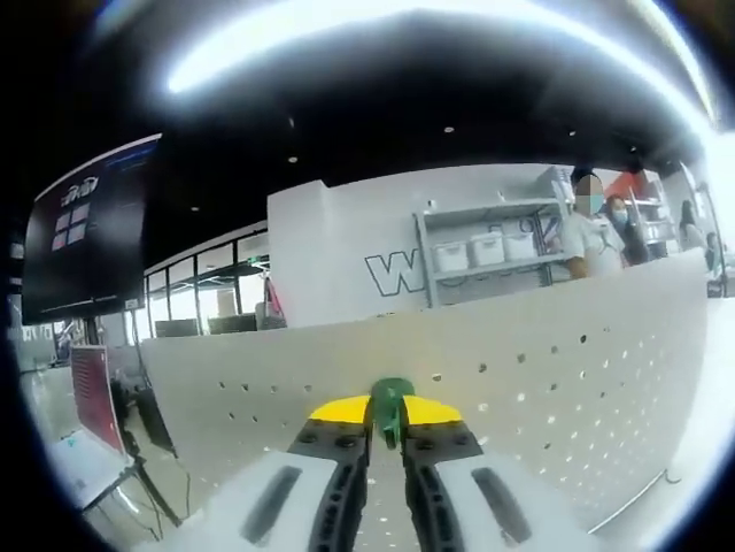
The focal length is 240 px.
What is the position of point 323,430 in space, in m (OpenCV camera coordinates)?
(-0.020, 0.050, 0.069)

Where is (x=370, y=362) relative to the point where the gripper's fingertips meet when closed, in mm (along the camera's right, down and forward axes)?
(-18, -11, 2)

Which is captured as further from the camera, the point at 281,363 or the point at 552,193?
the point at 552,193

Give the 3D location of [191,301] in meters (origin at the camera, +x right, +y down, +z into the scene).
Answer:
(-3.623, 0.369, 3.532)

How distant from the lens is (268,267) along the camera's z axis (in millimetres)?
3352

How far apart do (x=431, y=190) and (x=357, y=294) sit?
1486 mm

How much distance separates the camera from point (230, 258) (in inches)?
136.40

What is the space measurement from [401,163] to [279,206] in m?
1.55

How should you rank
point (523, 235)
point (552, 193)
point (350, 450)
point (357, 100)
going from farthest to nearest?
point (552, 193) → point (523, 235) → point (357, 100) → point (350, 450)

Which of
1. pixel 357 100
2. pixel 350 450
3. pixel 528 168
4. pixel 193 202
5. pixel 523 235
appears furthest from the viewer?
pixel 528 168

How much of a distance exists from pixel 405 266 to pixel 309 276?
1.06 m

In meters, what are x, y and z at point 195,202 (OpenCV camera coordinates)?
(-2.429, -1.029, 2.337)

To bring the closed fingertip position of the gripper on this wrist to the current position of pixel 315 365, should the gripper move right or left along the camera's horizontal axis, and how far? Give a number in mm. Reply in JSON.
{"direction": "left", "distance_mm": 51}

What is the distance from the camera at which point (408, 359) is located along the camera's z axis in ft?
0.42

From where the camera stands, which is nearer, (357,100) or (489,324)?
(489,324)

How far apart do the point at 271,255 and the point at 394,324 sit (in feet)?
9.21

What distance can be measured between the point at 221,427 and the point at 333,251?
261.7 centimetres

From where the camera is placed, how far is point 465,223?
2.44 meters

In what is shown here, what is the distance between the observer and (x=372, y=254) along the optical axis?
270.5 cm

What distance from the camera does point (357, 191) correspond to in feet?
9.12

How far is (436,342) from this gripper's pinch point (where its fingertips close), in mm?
29

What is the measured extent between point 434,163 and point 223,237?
11.499ft

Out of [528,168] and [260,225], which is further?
[260,225]

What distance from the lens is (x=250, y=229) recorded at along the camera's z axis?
3.39m

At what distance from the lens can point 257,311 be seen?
2394mm

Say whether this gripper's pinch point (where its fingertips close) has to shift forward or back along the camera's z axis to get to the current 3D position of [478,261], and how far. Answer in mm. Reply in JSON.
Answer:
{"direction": "forward", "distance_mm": 1835}

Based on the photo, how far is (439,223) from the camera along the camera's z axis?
2.34 meters
